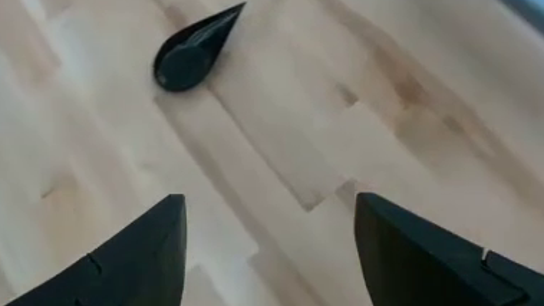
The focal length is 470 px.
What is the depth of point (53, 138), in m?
0.403
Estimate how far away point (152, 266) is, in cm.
7.4
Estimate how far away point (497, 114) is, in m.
0.349
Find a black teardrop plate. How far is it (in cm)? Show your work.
Location: (190, 51)
Edge pixels: (160, 85), (242, 3)
Span in pixels = sqrt((242 - 160)^2 + (85 - 3)^2) = 116 px
Real span ≈ 9.6 cm
Depth = focal length * real span / span in pixels = 470 * 9.6 / 116 = 38.9 cm
